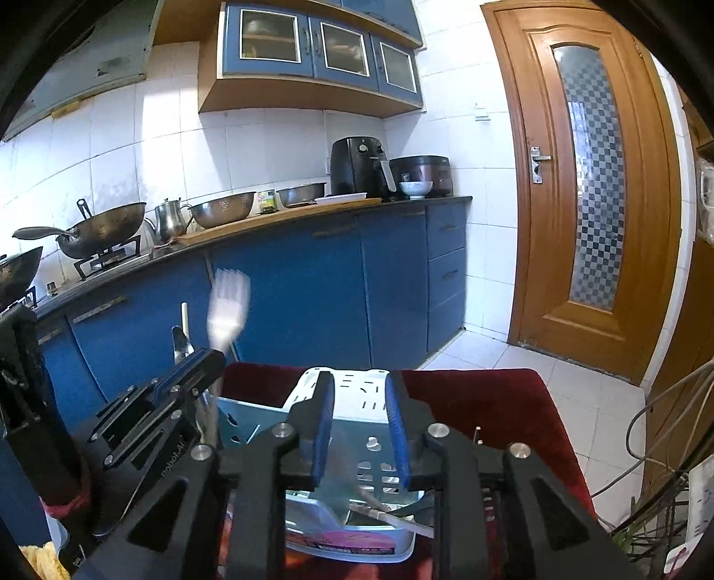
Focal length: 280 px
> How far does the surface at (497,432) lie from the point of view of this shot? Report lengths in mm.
286 mm
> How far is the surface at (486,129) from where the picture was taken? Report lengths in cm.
104 cm
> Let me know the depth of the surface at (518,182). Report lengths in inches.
41 in
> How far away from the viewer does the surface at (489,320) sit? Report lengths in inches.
58 in
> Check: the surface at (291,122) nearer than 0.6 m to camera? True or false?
false
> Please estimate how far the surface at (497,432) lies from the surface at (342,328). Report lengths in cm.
66 cm
